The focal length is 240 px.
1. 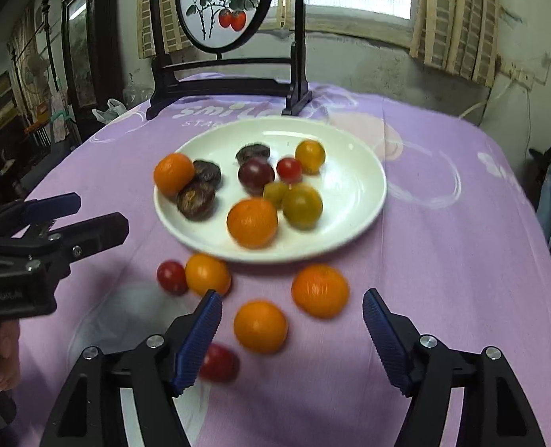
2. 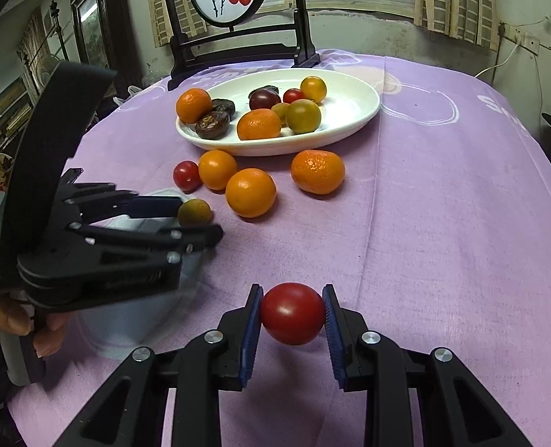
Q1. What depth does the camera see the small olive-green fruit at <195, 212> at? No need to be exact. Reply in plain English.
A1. Maybe 0.18 meters.

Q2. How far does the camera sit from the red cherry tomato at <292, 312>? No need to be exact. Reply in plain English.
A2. 0.10 meters from the camera.

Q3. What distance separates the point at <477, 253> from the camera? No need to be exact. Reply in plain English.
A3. That's 0.13 meters.

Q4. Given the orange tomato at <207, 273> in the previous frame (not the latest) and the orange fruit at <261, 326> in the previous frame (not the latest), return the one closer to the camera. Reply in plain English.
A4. The orange fruit.

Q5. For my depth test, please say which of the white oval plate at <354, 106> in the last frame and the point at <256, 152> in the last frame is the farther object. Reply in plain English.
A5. The white oval plate at <354, 106> in the last frame is deeper.

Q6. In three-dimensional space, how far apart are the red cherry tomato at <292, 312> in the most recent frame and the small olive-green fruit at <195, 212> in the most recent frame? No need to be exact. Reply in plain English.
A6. About 0.12 meters.

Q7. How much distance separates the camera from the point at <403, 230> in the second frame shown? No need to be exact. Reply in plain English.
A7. It's roughly 0.16 meters from the lens.

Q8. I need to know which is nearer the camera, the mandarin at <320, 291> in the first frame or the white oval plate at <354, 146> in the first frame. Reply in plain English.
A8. The mandarin is the nearer one.

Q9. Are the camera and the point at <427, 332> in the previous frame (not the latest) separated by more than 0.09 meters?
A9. Yes

